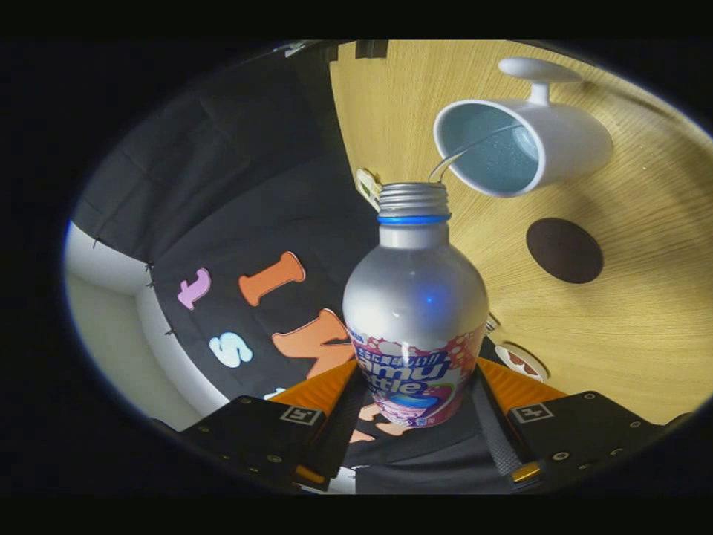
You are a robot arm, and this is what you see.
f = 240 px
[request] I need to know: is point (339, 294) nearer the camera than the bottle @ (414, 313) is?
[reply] no
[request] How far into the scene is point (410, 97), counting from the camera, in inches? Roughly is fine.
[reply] ~7 in
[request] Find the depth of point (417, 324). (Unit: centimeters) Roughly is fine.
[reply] ~8 cm
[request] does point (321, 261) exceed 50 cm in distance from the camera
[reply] yes
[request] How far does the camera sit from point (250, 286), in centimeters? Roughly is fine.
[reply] ~68 cm
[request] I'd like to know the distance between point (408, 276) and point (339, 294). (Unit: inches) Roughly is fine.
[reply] ~23 in
